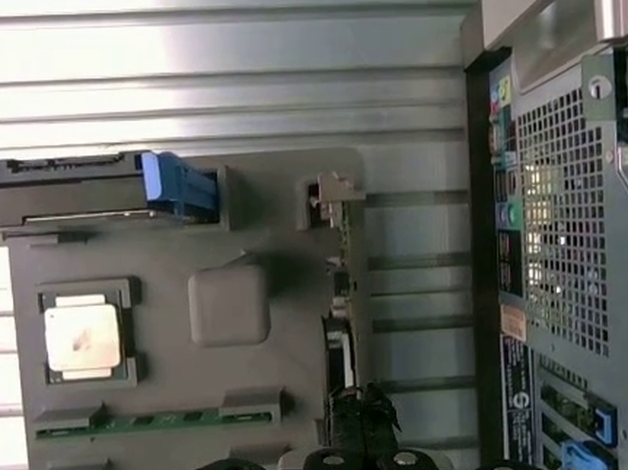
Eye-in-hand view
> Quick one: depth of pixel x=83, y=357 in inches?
In camera coordinates, pixel x=83, y=357 has a depth of 13.4 inches.
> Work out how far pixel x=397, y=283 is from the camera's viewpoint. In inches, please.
Relative to the camera, pixel x=397, y=283 sits at a depth of 14.3 inches.
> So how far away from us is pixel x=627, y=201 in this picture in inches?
From where the picture was taken, pixel x=627, y=201 is about 8.0 inches away.
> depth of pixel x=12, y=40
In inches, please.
In this image, the depth of pixel x=12, y=40 is roughly 14.2 inches.
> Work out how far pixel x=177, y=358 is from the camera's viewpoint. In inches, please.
Pixel x=177, y=358 sits 14.0 inches from the camera.
